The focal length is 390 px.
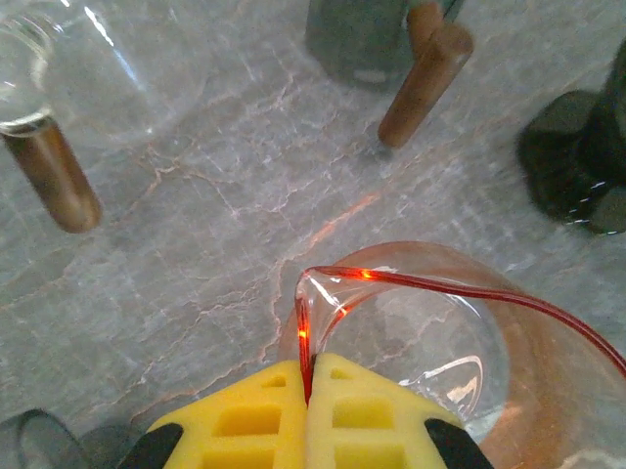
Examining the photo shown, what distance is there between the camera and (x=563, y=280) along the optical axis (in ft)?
0.798

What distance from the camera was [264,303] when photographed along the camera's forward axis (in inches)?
8.96

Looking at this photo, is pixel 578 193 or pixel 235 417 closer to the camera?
pixel 235 417

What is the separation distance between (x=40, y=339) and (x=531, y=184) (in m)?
0.316

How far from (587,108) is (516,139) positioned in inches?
2.10

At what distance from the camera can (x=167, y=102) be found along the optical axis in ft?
0.806

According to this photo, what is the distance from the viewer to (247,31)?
0.259 meters

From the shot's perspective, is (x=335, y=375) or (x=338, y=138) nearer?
(x=335, y=375)

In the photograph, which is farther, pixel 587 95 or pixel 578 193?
pixel 587 95

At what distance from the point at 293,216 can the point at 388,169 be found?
0.226 ft

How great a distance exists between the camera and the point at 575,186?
24.3cm

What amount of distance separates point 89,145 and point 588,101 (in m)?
0.332

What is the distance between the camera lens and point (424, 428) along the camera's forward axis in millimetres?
61

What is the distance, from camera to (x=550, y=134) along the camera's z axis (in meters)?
0.257

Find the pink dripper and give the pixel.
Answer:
[547,390]

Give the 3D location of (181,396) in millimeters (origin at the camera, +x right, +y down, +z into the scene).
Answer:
(-71, 91, 215)

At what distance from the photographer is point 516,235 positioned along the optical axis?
24.6 centimetres

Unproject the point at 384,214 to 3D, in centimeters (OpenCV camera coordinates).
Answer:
(4.8, -1.3, 24.3)
